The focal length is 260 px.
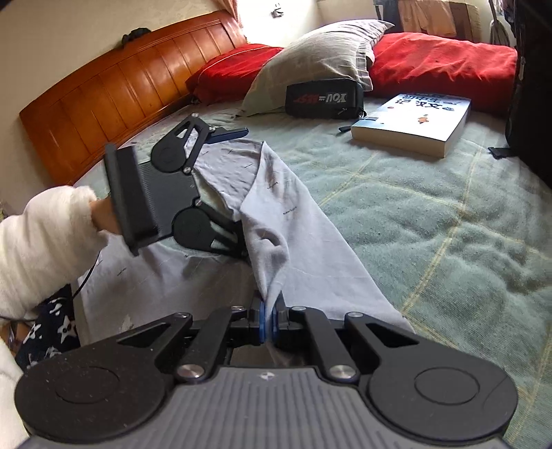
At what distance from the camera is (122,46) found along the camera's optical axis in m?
0.953

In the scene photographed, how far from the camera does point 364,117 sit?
43.4 cm

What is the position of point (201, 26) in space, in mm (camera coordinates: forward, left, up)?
(1183, 424, 1348)

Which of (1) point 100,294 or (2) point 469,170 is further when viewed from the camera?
(1) point 100,294

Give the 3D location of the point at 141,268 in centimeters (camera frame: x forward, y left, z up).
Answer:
(33.1, 18.0, -4.3)

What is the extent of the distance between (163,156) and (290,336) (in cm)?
23.9

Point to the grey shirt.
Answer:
(276, 207)

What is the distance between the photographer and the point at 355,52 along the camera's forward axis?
52.0cm

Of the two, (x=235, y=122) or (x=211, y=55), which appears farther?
(x=211, y=55)

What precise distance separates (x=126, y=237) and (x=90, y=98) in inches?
53.16

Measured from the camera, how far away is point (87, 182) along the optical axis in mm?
876

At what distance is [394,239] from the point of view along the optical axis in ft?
0.778

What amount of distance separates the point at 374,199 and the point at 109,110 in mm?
1396

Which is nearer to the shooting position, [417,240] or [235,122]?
[417,240]

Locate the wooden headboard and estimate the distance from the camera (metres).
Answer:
[114,93], 1.036 metres

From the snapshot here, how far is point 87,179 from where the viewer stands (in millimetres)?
921

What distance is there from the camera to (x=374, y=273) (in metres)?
0.217

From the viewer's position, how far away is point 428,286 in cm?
18.9

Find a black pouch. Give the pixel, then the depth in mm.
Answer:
[322,98], 520 mm

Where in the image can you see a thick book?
(414,121)

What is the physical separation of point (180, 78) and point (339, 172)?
1.372m

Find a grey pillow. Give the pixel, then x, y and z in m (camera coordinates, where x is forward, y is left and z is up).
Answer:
(317, 55), at (0.544, -0.132, 0.481)

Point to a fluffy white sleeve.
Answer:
(45, 238)
